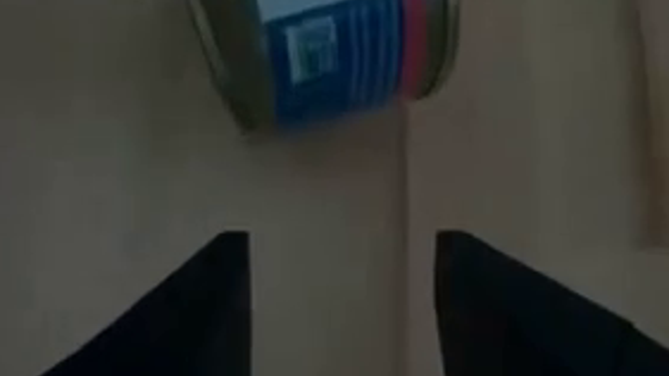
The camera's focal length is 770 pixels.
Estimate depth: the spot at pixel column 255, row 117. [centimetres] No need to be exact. Approx. 18 centimetres
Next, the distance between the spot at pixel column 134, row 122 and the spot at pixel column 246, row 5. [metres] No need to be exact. Approx. 0.07 metres
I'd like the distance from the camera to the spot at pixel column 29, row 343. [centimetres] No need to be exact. Approx. 19 centimetres
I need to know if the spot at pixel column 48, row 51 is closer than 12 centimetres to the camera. No
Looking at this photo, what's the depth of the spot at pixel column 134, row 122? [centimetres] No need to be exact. Approx. 21 centimetres
